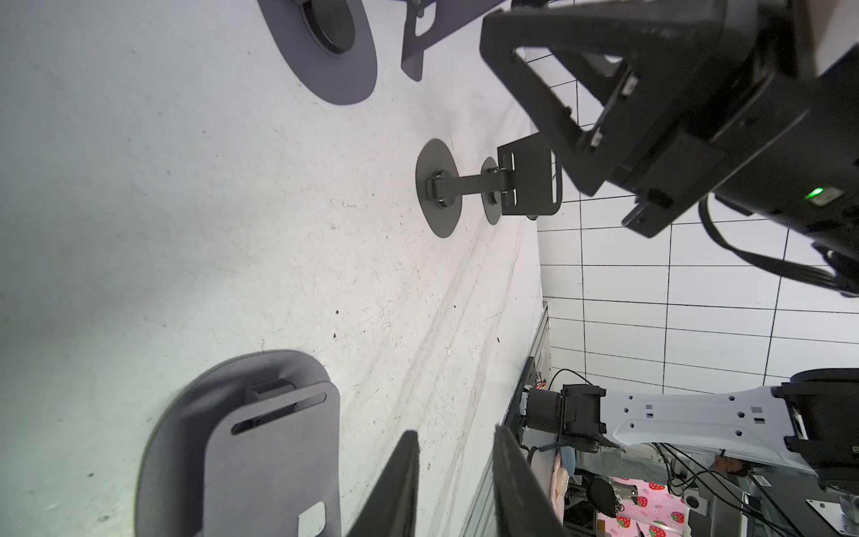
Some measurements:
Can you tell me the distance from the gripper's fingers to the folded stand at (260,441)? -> Looks like 8 cm.
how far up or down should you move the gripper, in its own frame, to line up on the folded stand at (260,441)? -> The gripper should go 3 cm down.
